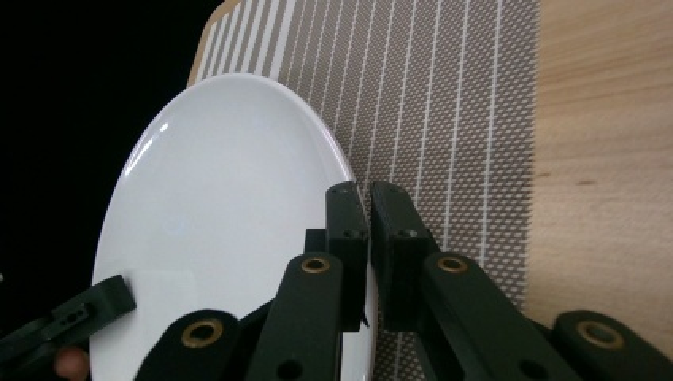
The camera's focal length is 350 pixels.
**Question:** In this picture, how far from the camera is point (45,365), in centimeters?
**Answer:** 20.4 centimeters

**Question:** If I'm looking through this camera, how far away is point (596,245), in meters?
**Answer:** 0.087 meters

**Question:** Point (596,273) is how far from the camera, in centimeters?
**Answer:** 8.6 centimeters

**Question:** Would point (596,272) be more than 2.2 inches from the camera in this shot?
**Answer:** yes

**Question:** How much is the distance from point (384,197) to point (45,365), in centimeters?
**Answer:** 24.1 centimeters

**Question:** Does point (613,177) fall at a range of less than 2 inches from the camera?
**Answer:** no

